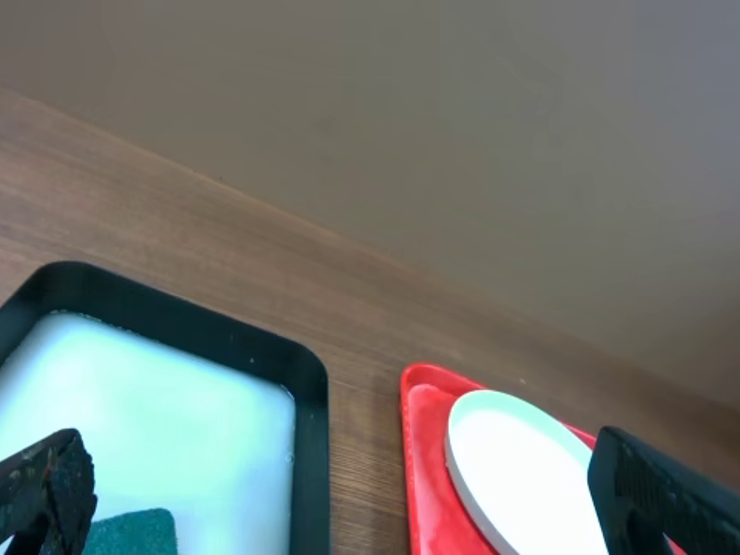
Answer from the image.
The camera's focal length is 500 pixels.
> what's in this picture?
A wrist or gripper camera view of a wooden surface with two trays on it, one dark with a pale inside and a green sponge-like piece, the other red with a white plate.
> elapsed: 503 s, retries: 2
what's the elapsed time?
503 s
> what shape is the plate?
The plate is round.
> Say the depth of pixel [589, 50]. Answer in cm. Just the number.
53.3
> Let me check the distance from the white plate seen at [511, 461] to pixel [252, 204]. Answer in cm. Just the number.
37.1
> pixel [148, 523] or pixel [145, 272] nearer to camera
pixel [148, 523]
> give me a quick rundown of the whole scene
Two trays sit on a brown wood-grain surface with a plain greyish area behind it. The dark-rimmed tray on the left has a pale inside and a dark green sponge-like piece, and the red tray on the right holds a white plate. Dark gripper fingers poke in at the lower left and lower right.
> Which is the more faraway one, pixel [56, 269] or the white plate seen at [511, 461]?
white plate seen at [511, 461]
